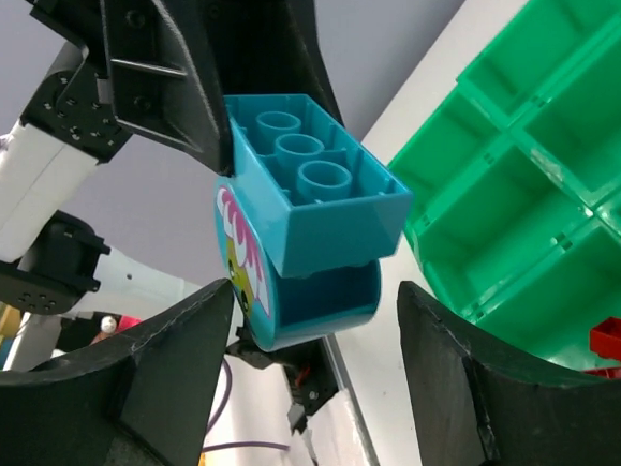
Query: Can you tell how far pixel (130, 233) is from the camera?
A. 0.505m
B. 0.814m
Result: B. 0.814m
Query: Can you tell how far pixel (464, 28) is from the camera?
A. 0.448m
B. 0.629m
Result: B. 0.629m
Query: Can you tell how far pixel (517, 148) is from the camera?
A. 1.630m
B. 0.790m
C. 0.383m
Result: C. 0.383m
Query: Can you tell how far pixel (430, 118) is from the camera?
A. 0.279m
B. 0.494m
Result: B. 0.494m
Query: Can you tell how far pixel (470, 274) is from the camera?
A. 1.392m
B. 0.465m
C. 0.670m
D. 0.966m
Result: B. 0.465m
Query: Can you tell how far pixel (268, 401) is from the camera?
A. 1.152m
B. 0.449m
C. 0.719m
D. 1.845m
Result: C. 0.719m
